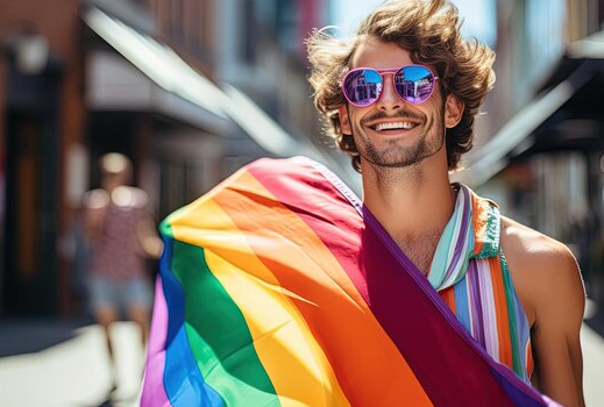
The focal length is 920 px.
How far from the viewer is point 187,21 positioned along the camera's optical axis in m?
21.8

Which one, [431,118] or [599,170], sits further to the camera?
[599,170]

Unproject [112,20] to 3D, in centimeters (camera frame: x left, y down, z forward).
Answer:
(311, -301, 1497)

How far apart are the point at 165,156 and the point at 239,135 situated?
3.67 metres

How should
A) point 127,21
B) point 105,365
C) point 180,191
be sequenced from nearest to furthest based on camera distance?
point 105,365 < point 127,21 < point 180,191

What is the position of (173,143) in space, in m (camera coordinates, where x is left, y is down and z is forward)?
(2.94, -1.38, 21.00)

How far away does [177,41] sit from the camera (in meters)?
20.5

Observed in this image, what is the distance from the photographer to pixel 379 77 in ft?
8.24

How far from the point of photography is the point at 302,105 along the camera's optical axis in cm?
5295

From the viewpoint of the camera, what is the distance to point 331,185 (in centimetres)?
275

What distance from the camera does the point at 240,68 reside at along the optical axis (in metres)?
33.9

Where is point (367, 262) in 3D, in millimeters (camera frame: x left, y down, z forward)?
(-173, 156, 2439)

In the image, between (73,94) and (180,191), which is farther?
(180,191)

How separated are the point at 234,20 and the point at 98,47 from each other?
19.2 meters

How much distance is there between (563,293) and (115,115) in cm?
1448

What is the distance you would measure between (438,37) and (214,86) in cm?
1664

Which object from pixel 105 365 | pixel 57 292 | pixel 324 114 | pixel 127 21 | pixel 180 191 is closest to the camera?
pixel 324 114

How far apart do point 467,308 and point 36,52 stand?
10331 millimetres

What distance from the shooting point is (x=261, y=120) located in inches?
821

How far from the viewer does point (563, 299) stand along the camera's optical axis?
7.44 feet

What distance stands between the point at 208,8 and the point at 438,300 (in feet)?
73.5

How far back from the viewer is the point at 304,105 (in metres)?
54.5

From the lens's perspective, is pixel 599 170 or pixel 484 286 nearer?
pixel 484 286
